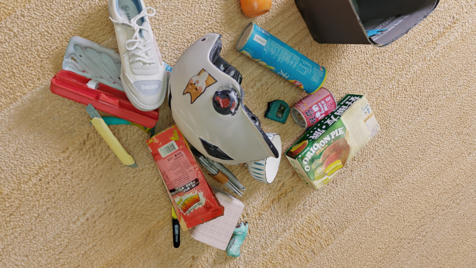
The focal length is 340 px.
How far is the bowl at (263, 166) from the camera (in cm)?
78.7
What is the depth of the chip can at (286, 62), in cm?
77.4
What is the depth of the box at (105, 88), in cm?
65.2
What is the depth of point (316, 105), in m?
0.789
